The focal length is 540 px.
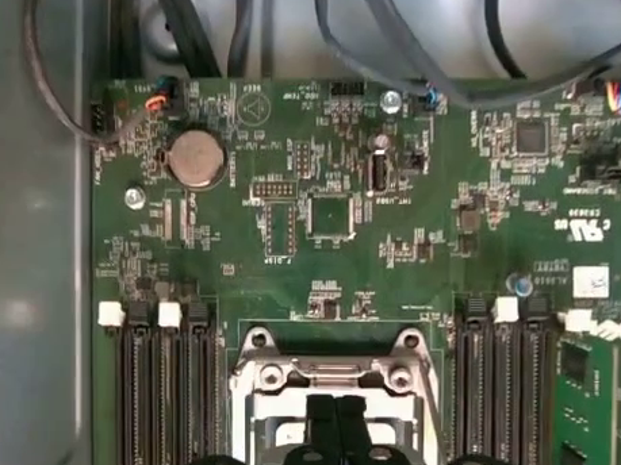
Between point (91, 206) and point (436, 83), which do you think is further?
point (91, 206)

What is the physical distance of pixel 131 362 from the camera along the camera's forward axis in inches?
7.74

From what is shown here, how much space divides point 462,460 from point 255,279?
0.105 metres

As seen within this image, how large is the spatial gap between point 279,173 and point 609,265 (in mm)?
126

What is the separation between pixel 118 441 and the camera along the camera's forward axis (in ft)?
0.656

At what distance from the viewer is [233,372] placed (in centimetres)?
19.8

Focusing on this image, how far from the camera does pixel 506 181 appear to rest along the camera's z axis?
0.647 ft

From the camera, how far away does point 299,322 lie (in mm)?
200

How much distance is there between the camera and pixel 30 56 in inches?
6.10

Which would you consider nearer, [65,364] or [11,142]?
[11,142]

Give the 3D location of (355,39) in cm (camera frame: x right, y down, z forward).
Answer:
(1.8, -7.6, 20.9)

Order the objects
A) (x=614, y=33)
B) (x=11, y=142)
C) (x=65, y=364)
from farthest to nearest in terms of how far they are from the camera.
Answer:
(x=614, y=33)
(x=65, y=364)
(x=11, y=142)

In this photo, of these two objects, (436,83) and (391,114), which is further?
(391,114)

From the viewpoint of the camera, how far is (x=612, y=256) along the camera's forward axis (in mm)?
198

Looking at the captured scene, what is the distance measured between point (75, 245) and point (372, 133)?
115 millimetres

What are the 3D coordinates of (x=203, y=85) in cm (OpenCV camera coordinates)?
(-4.0, -5.4, 19.6)

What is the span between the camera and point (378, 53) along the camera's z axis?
20.9cm

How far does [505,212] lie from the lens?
198 mm

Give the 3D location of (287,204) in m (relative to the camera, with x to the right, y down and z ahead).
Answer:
(-0.008, -0.010, 0.198)

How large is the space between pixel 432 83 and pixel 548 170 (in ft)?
0.208

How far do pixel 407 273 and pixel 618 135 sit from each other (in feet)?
0.305

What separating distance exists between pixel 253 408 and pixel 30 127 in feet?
0.394

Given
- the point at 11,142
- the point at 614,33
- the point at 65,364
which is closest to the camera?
the point at 11,142
